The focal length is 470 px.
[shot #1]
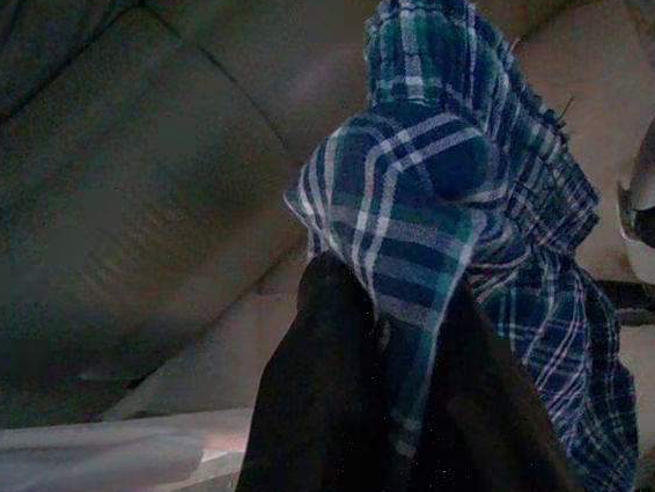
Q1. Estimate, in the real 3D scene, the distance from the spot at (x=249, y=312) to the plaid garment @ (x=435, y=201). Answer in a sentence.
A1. The straight-line distance between the spot at (x=249, y=312) and the plaid garment @ (x=435, y=201) is 93.4 centimeters.

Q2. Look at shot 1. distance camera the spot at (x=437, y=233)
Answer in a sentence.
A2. Looking through the camera, the spot at (x=437, y=233) is about 6.2 centimeters away.

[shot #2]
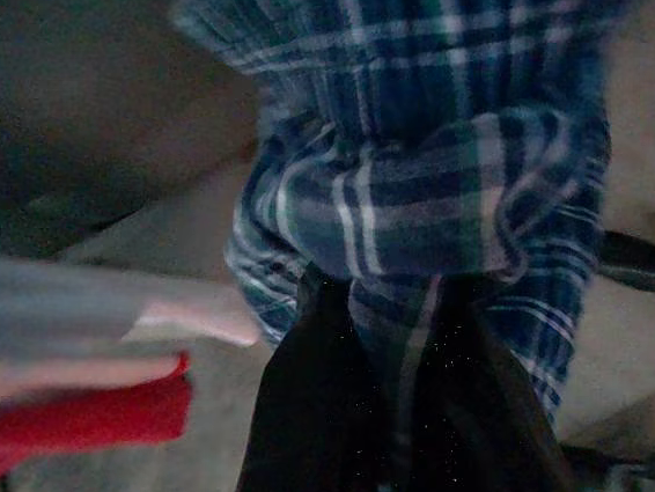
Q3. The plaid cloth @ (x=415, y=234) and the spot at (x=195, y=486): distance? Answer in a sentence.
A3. The straight-line distance between the plaid cloth @ (x=415, y=234) and the spot at (x=195, y=486) is 84.9 centimeters.

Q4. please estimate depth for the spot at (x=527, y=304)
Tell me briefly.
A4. The spot at (x=527, y=304) sits 10.6 centimeters from the camera.

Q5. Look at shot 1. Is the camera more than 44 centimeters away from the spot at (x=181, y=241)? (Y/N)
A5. Y

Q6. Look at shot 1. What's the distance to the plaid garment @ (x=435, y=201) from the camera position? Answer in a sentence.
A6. In camera coordinates, the plaid garment @ (x=435, y=201) has a depth of 6.4 centimeters.

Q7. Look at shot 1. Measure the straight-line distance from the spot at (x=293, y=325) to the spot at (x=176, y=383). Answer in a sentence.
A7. The distance separating the spot at (x=293, y=325) and the spot at (x=176, y=383) is roughly 99.0 centimeters.

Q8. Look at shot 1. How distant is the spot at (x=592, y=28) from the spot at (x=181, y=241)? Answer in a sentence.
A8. The straight-line distance between the spot at (x=181, y=241) and the spot at (x=592, y=28) is 89.4 centimeters.

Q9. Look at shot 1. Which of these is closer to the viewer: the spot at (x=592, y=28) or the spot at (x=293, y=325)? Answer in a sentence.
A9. Measured from the camera, the closer of the spot at (x=592, y=28) and the spot at (x=293, y=325) is the spot at (x=293, y=325).

